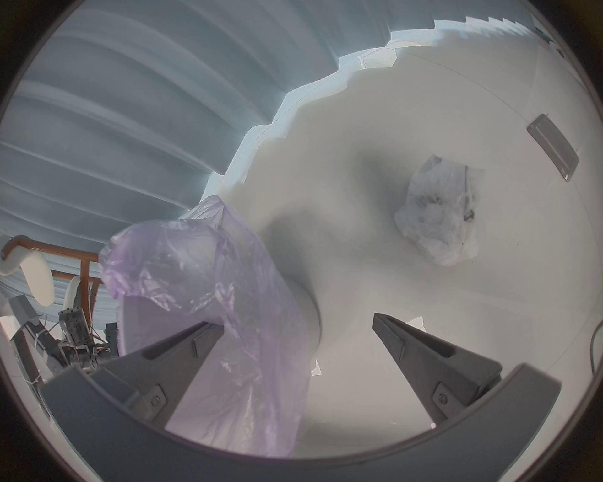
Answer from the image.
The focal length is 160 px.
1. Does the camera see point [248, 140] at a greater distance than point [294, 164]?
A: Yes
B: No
A: Yes
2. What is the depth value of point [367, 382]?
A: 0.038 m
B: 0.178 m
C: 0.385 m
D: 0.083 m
B: 0.178 m
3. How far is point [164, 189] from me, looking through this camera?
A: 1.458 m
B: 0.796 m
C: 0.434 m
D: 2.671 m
C: 0.434 m
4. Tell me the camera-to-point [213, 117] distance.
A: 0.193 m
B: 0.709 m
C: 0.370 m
C: 0.370 m
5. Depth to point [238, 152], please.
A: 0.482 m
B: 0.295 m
A: 0.482 m
